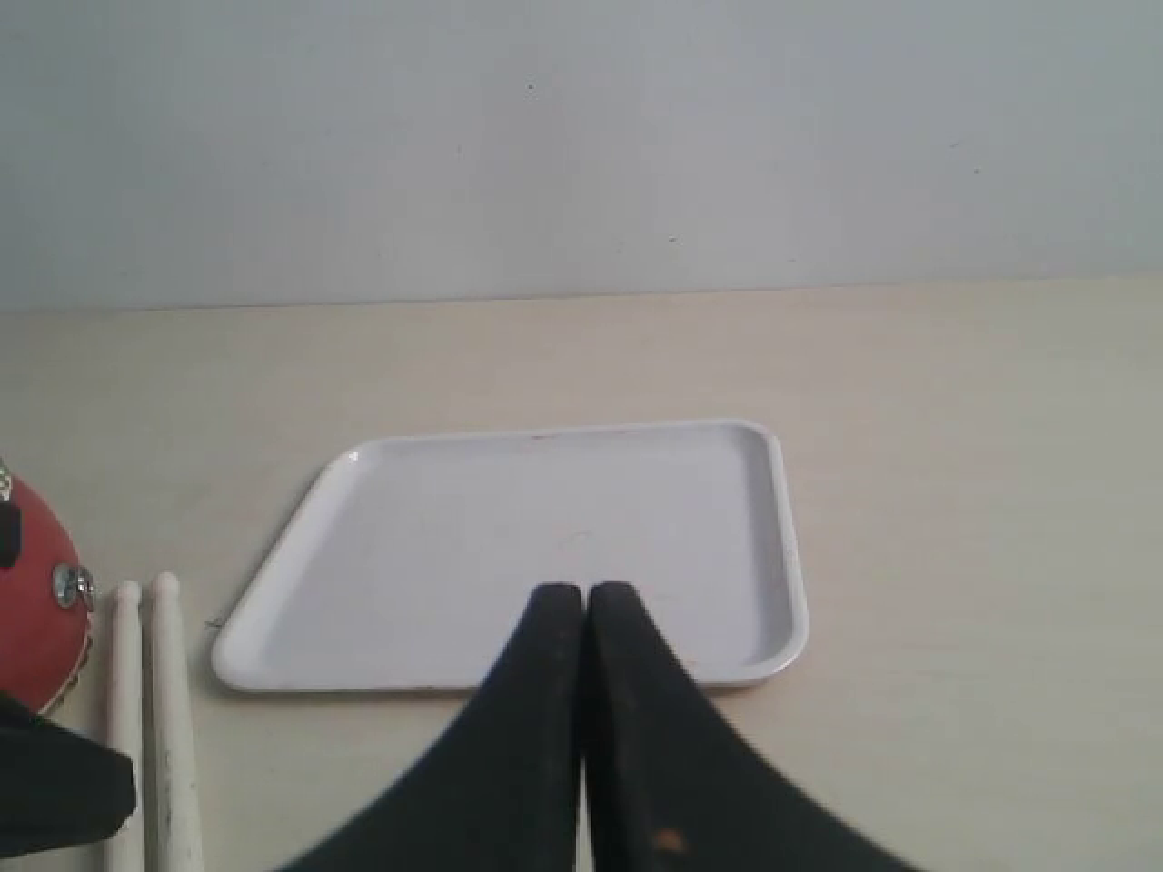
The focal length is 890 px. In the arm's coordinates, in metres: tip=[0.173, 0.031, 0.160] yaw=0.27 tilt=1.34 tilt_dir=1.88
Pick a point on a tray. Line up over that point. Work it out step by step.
Tray: at (393, 585)
Going straight down, the gripper lands: below the picture
Offset right in the picture: about -0.119 m
Offset up in the picture: about 0.232 m
Picture right, in the arm's axes = (cos(yaw), sin(yaw)) = (cos(0.27), sin(0.27)) = (0.964, 0.267)
Picture up, in the arm's axes = (-sin(yaw), cos(yaw)) = (-0.267, 0.964)
Move = offset right * picture right + offset up * picture up = -0.119 * (0.964, 0.267) + 0.232 * (-0.267, 0.964) = (-0.177, 0.192) m
Target = tip + move = (0.173, 0.031) + (-0.177, 0.192) = (-0.004, 0.223) m
Distance to move = sqrt((-0.177)^2 + 0.192^2) = 0.261 m
Already lined up (within 0.02 m)? 0.261 >= 0.02, so no
